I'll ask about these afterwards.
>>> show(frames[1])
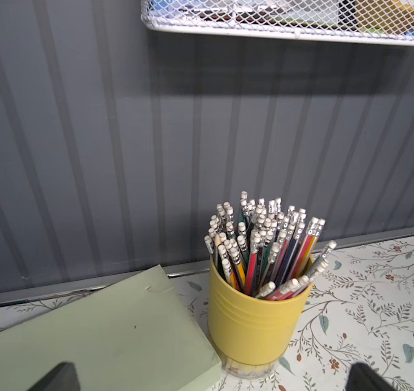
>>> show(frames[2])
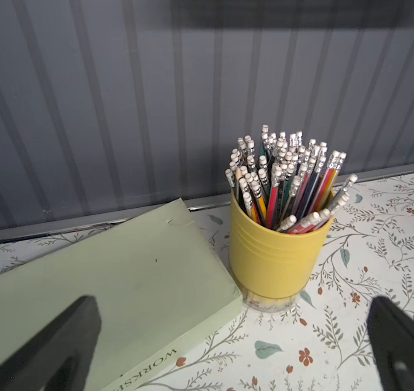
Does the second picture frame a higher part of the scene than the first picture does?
No
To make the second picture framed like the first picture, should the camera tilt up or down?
Up
